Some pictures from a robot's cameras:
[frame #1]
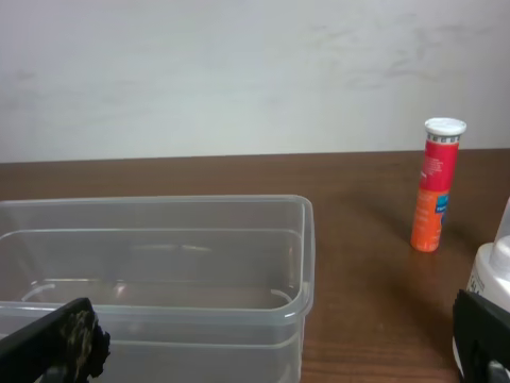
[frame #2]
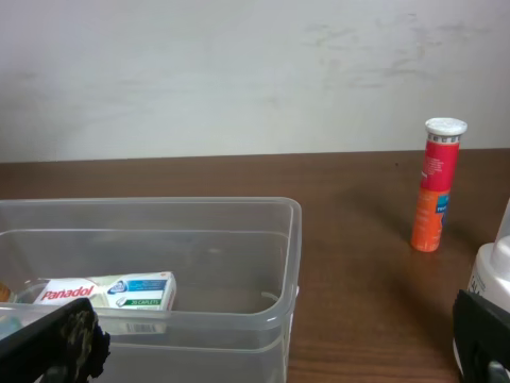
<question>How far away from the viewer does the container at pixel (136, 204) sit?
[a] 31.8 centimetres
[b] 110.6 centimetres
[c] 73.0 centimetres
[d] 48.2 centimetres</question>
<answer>a</answer>
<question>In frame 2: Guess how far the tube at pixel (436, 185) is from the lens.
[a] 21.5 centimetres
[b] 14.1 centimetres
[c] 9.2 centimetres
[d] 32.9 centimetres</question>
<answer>d</answer>
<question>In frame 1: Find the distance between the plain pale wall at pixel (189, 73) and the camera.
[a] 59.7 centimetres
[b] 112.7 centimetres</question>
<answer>a</answer>
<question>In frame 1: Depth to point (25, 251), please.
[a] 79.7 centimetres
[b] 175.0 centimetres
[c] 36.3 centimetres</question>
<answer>c</answer>
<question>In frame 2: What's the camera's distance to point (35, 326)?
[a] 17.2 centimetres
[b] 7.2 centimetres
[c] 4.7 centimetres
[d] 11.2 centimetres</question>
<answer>b</answer>
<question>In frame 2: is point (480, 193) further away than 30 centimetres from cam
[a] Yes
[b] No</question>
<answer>a</answer>
